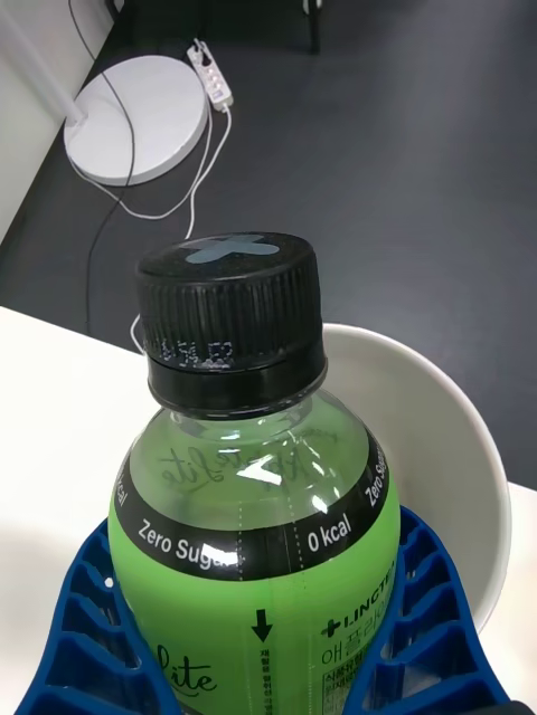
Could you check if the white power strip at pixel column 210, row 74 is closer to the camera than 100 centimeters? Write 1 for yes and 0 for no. 0
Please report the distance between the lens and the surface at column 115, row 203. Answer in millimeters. The depth is 1568 millimeters.
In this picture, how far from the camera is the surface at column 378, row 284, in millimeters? Looks like 1266 millimeters.
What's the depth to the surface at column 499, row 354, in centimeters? The surface at column 499, row 354 sits about 114.3 centimeters away.
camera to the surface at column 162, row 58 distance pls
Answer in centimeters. 167.2 centimeters, roughly.
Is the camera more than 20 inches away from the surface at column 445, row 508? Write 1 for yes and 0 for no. 0
